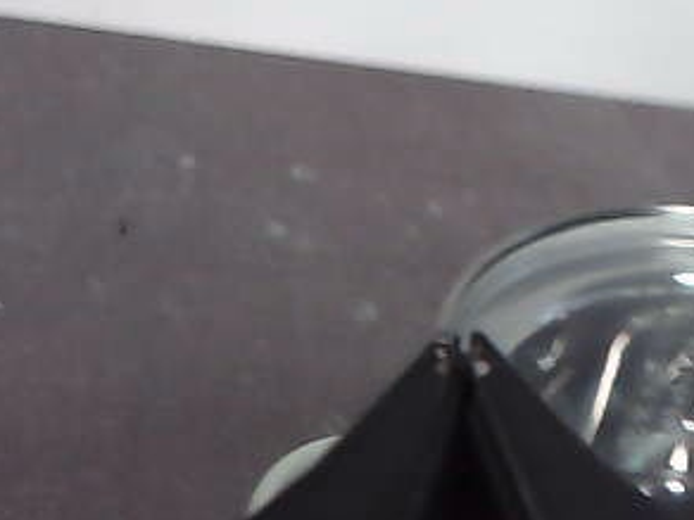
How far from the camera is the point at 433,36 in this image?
810 millimetres

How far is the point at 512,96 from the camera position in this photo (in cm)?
80.4

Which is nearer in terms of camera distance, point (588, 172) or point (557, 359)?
point (557, 359)

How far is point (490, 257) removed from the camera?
0.29 meters

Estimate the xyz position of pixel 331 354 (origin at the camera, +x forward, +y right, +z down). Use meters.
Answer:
(0.487, -0.006, 0.042)

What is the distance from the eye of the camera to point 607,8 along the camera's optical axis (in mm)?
807

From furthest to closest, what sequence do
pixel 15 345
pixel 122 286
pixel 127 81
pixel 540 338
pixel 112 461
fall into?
pixel 127 81
pixel 122 286
pixel 15 345
pixel 112 461
pixel 540 338

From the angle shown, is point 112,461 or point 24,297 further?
point 24,297

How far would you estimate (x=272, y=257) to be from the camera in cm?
55.0

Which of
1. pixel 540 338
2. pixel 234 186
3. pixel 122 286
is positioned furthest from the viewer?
pixel 234 186

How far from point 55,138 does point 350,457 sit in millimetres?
552

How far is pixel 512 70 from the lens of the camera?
32.67 inches

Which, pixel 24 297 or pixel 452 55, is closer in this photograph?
pixel 24 297

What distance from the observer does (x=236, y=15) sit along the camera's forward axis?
2.587ft

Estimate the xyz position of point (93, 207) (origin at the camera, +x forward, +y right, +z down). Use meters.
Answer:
(0.562, -0.127, -0.027)

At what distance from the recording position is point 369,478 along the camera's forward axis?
0.313 ft

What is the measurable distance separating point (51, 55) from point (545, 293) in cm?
50.6

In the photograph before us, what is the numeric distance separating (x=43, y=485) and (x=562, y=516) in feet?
1.09

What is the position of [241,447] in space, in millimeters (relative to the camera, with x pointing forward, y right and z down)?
(425, -39, 70)

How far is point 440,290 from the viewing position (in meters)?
0.55

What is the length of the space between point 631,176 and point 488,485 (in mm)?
641

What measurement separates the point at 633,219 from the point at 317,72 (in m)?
0.49

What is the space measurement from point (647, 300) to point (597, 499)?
23.6 cm
